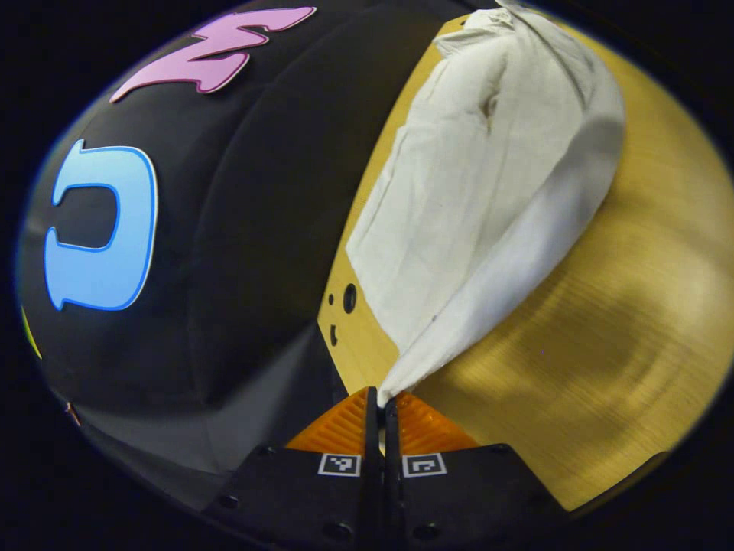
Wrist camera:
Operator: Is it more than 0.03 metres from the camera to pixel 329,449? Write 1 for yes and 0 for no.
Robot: 1
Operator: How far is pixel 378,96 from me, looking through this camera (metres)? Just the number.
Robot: 0.362
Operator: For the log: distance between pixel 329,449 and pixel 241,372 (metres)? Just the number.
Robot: 0.498
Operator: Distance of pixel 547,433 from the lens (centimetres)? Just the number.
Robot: 9.8
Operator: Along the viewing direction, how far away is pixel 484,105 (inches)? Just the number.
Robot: 6.9
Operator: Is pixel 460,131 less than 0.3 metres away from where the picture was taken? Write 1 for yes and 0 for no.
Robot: 1
